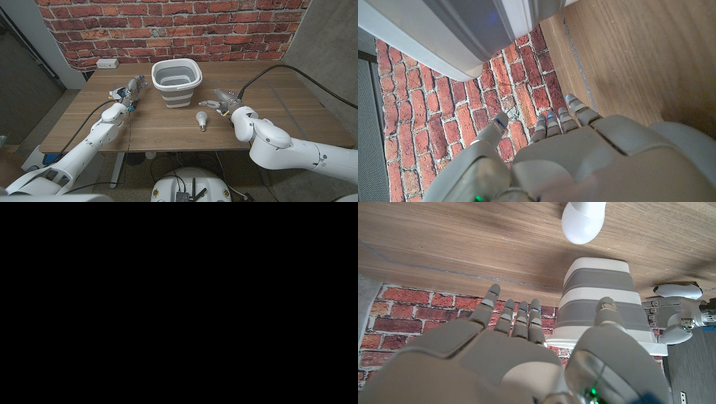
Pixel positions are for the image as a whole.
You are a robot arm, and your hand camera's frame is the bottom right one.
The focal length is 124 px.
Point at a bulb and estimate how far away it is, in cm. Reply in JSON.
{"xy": [583, 221], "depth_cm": 16.4}
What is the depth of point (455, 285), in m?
0.549
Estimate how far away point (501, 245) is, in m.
0.293
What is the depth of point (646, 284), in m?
0.417
